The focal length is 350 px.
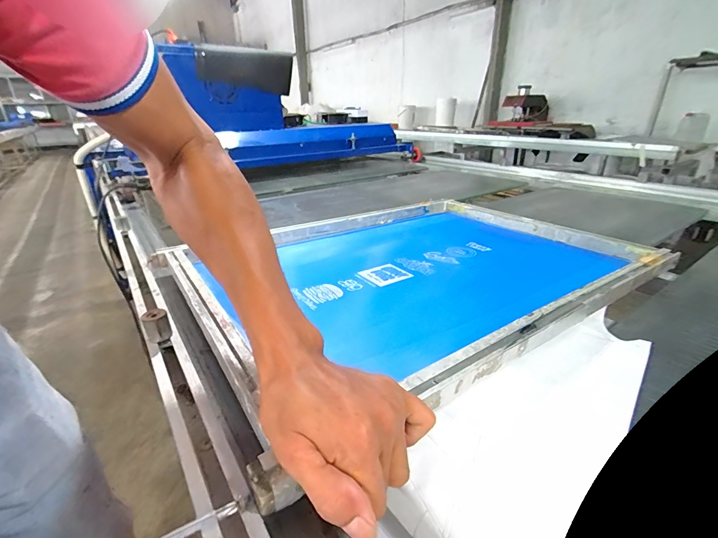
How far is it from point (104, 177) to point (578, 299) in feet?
5.019

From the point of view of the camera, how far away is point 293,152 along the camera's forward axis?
138.8 cm

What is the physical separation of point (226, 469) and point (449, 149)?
108.48 inches

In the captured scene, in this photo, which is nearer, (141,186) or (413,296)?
(413,296)

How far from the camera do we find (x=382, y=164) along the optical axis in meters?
1.736

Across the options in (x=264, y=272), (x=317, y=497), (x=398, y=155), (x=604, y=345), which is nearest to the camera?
(x=317, y=497)

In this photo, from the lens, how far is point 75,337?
5.827ft

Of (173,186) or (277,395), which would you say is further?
(173,186)

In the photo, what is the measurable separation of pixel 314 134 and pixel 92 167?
2.781ft

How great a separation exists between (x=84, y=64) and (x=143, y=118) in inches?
1.89

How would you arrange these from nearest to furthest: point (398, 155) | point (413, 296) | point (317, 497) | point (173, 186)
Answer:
point (317, 497) < point (173, 186) < point (413, 296) < point (398, 155)

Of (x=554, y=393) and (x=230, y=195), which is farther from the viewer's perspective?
(x=554, y=393)

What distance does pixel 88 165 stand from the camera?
4.347ft

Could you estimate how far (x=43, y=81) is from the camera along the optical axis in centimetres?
22.0

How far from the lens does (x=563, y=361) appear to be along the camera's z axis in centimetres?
37.6

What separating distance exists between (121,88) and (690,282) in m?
0.742

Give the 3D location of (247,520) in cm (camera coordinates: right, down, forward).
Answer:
(-6.8, 15.3, 21.4)

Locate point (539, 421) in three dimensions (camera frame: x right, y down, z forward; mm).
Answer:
(174, 147, 341)

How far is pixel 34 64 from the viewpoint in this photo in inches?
8.33

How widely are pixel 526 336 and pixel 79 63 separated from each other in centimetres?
41.9

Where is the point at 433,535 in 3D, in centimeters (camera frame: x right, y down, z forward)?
(4.9, 17.6, 23.4)

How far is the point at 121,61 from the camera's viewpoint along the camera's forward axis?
0.233 meters

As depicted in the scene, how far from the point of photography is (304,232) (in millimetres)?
700
